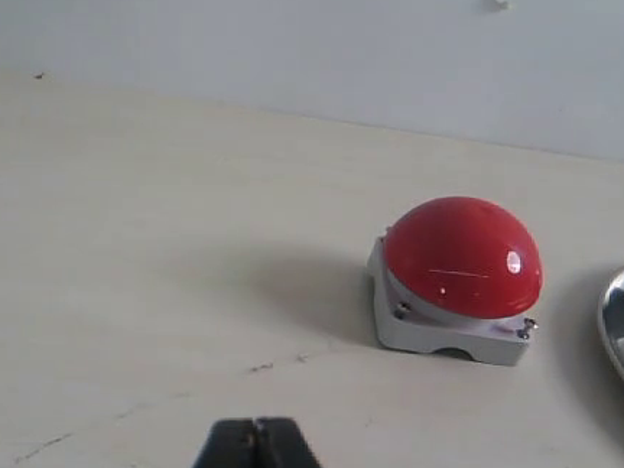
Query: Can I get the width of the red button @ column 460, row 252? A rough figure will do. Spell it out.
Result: Eighty-five millimetres.
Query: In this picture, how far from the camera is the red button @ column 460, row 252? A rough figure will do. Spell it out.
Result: Three hundred seventy-two millimetres.
